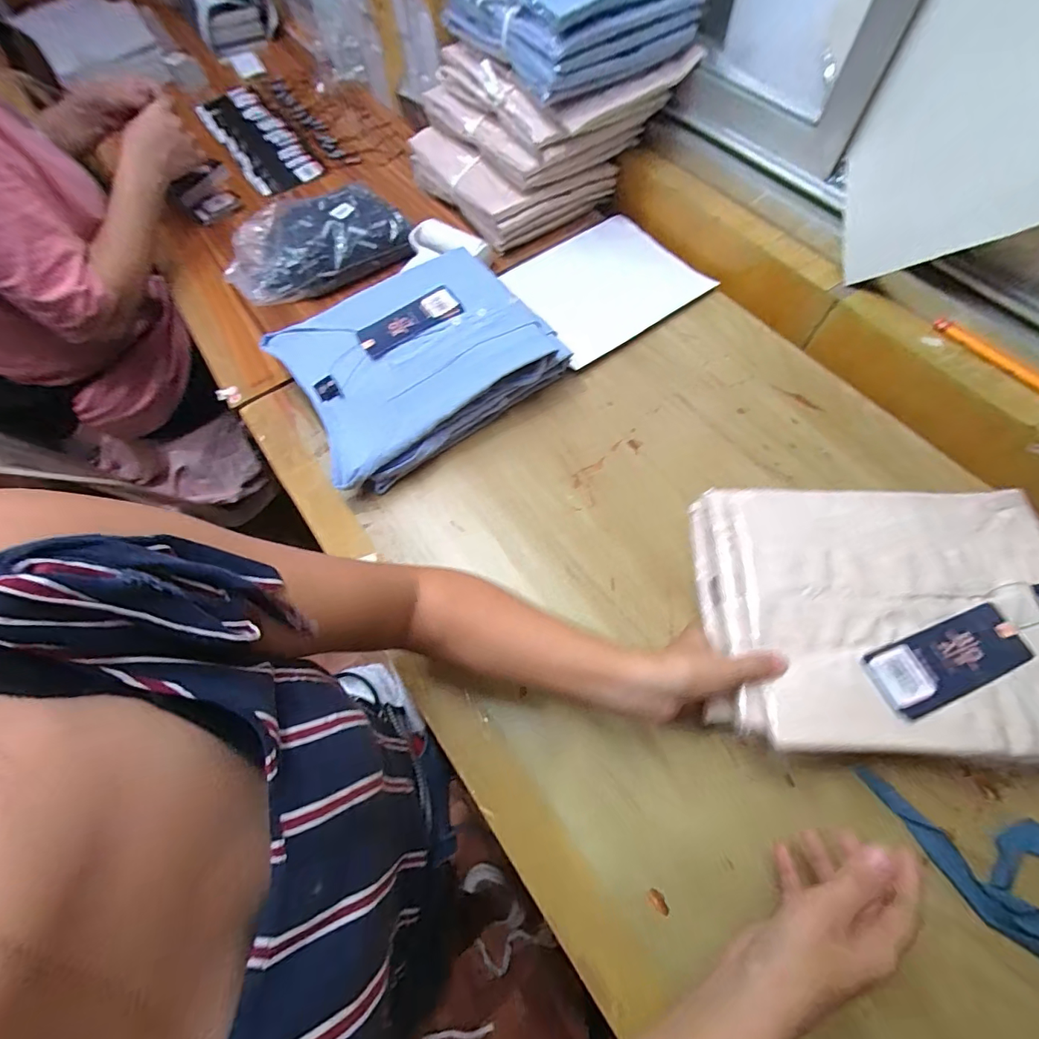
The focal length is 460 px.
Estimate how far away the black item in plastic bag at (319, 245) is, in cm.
65.9
